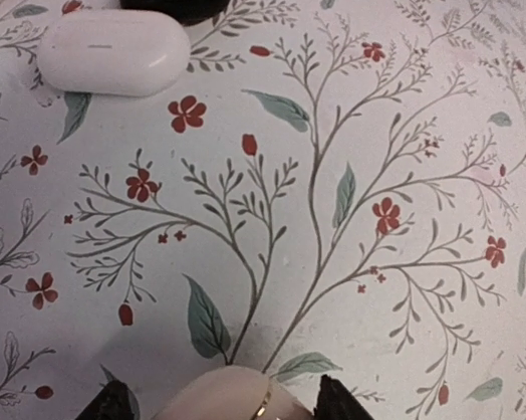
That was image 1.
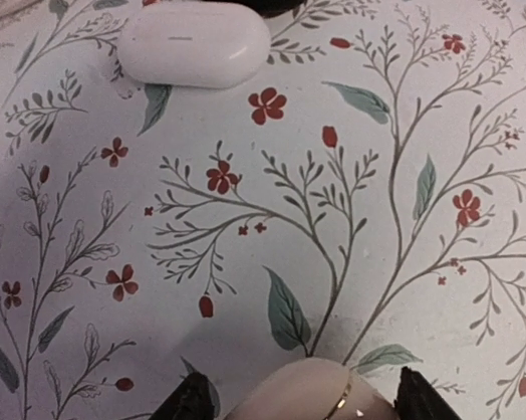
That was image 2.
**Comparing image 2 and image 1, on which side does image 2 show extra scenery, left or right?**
Left

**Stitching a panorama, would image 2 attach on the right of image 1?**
No

